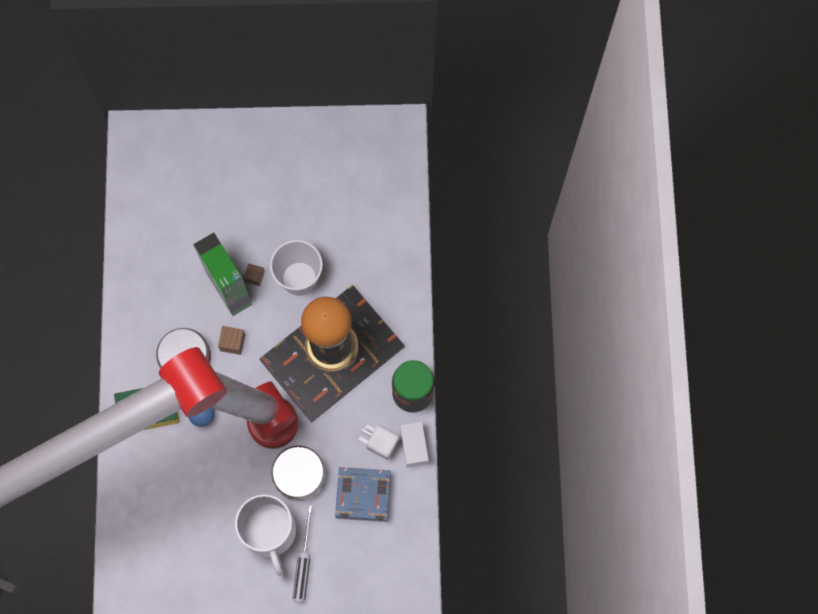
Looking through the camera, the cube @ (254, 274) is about 7.9 feet away.
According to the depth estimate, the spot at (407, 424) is 7.6 feet from the camera.
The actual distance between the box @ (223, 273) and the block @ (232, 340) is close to 0.5 feet.
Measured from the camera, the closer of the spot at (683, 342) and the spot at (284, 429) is the spot at (683, 342).
